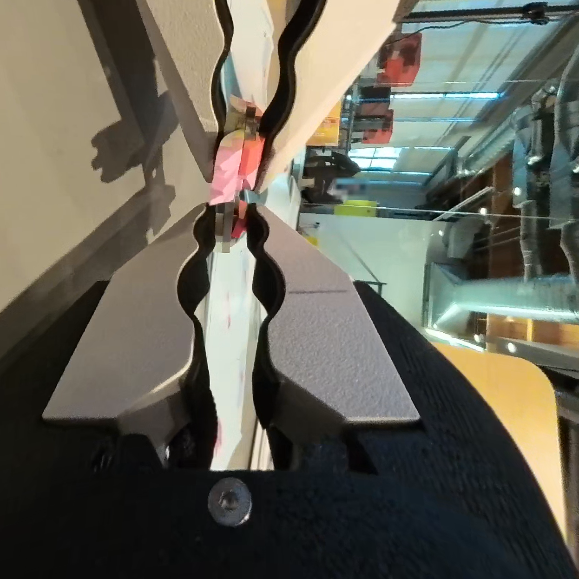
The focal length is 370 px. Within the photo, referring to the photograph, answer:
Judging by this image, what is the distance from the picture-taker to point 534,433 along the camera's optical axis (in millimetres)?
565

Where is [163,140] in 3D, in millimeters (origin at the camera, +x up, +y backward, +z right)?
(62, -140, -53)

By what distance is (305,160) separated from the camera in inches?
147.14

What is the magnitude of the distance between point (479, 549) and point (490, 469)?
15mm

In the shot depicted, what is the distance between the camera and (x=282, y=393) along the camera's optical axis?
74mm

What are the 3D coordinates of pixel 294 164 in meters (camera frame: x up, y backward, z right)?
(0.197, -0.562, 0.002)

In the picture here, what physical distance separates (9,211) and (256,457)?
1.526 feet

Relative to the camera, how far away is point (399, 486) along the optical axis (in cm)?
5.9

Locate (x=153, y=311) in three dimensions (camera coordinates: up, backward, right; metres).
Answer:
(-0.004, -0.084, -0.032)

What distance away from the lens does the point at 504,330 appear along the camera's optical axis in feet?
17.400

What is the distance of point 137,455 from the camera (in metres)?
0.059

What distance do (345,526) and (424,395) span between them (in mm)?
30

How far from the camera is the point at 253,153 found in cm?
10.4

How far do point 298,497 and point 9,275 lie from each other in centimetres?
7.6

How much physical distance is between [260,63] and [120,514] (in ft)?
1.001

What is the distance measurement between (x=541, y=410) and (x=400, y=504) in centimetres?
61.0

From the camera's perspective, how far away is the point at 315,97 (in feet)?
0.329

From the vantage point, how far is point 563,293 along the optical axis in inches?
149.43
